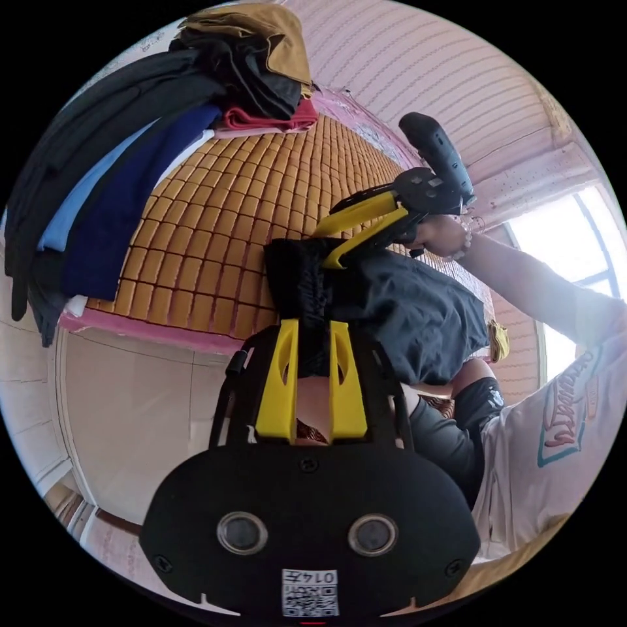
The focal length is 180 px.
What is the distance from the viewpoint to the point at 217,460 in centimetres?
4.3

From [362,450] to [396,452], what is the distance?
0.038 feet

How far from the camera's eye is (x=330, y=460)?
0.05m

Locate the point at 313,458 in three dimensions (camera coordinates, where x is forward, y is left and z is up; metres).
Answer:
(0.047, 0.001, -0.042)

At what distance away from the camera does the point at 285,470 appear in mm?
43

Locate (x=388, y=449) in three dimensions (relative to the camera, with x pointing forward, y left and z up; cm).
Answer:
(4.8, -2.3, -4.2)

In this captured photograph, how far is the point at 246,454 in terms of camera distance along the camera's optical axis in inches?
1.81

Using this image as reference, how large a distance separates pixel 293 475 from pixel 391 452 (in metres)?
0.03

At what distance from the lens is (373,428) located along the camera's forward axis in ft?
0.20

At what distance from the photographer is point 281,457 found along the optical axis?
0.152 ft

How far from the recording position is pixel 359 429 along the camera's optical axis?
0.197 feet

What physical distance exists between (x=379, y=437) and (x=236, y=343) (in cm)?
17.5

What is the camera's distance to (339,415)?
2.56 inches

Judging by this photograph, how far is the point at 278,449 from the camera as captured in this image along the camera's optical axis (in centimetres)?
4.9

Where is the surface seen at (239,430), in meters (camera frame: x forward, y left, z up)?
(0.057, 0.029, -0.041)
